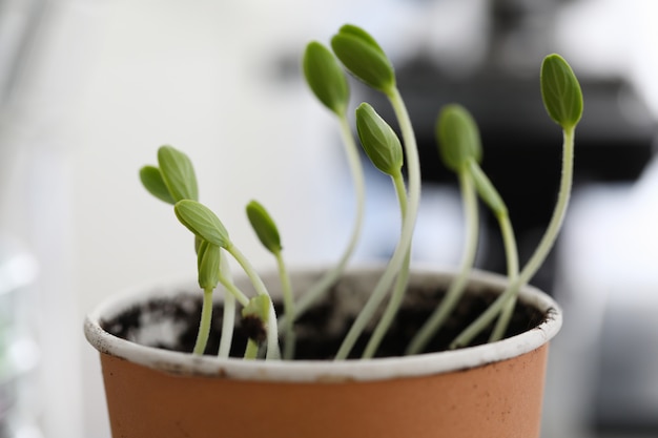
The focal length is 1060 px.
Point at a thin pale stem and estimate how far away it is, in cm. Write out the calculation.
Location: (405, 228)
Edges: (344, 358), (398, 91)
Size in pixels = √((398 - 344)² + (358 - 91)²) = 272 px
Physical size ≈ 5.7 cm
Distance = focal length × physical size / size in pixels = 1060 × 5.7 / 272 = 22.2 cm
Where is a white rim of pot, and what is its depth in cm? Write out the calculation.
Location: (320, 369)
Edges: (97, 348), (559, 327)
Size in pixels = √((559 - 97)² + (348 - 327)²) = 462 px
Physical size ≈ 7.8 cm
Distance = focal length × physical size / size in pixels = 1060 × 7.8 / 462 = 17.9 cm
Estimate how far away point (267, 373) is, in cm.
17.5
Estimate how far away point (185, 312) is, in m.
0.24
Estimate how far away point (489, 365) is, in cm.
18.5
